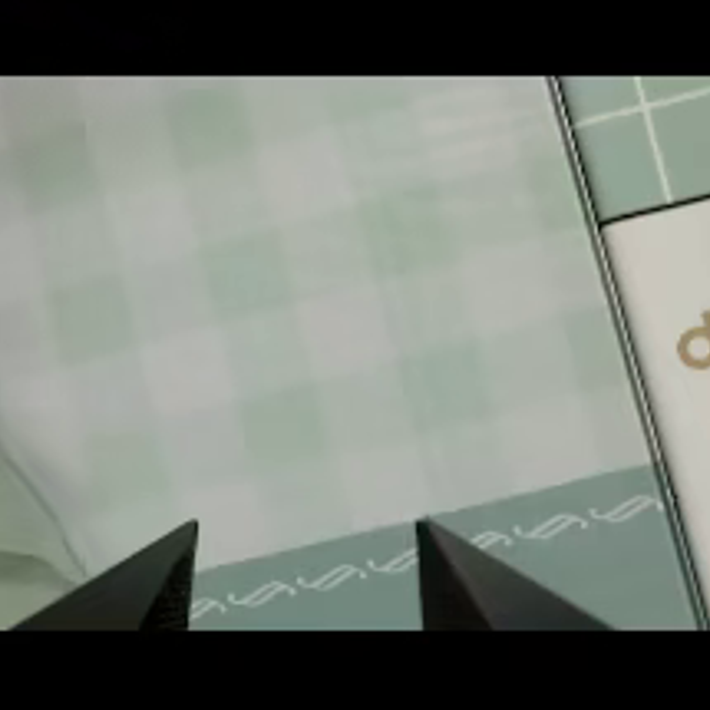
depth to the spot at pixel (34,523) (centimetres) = 37
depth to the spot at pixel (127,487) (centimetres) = 37
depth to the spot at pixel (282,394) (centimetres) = 37
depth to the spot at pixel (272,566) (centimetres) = 36
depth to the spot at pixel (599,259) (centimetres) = 37
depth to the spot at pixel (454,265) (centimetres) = 37
